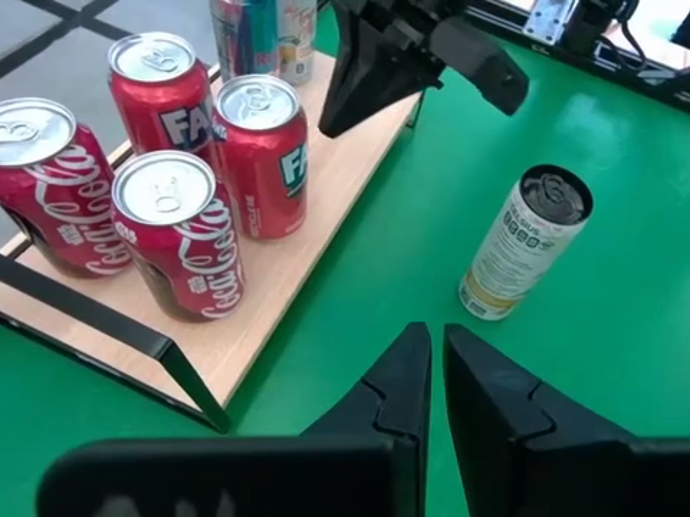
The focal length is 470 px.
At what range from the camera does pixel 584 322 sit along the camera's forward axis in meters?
0.434

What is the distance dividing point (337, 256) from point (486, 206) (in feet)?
0.596

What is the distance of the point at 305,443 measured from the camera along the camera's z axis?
3.6 centimetres

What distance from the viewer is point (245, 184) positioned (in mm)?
333

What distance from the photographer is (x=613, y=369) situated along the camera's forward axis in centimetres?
40.7

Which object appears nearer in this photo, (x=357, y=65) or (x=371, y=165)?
(x=357, y=65)

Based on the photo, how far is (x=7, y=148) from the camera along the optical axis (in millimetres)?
273

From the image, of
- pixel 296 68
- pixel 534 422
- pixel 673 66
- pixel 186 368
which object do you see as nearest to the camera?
pixel 534 422

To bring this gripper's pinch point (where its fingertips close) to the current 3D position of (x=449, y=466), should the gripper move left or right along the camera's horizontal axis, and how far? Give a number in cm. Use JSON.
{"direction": "right", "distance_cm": 6.0}

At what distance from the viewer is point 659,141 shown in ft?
1.952

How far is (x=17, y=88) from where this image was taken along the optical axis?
166.3 cm

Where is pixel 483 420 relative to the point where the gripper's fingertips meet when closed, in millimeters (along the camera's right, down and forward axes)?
(0, 5, -37)

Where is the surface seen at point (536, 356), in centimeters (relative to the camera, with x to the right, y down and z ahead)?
(17.6, 9.0, 41.0)

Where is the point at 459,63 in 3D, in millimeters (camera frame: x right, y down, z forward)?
(53, -89, 210)

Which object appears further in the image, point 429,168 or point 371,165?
point 429,168

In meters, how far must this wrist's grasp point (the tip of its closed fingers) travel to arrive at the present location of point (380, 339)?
0.306

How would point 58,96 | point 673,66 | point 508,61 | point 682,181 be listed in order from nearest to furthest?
point 508,61
point 682,181
point 673,66
point 58,96

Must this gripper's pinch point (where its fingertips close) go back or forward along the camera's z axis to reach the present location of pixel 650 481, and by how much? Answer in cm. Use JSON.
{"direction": "back", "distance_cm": 7.4}

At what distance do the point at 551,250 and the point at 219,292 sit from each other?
0.232 metres

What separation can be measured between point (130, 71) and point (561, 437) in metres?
0.341

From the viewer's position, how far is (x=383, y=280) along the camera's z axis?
0.443 metres

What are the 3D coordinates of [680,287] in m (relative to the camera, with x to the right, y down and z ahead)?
(0.362, 0.032, 0.465)

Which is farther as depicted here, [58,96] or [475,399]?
[58,96]

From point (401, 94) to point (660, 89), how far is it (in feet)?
1.877

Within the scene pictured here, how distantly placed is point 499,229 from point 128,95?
0.270m

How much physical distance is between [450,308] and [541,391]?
0.372m

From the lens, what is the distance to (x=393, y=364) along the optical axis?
8.1 cm
